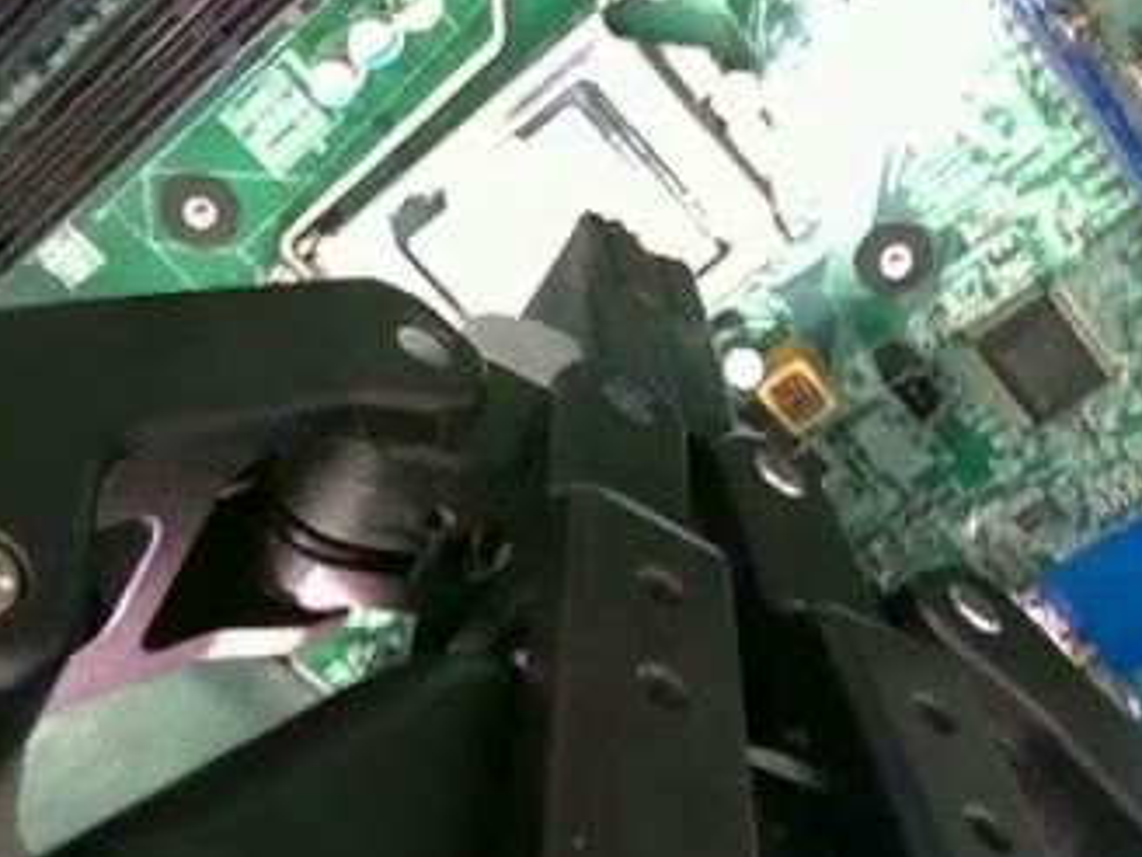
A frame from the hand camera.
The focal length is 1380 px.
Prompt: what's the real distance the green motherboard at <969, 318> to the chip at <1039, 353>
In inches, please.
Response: approx. 0.5 inches

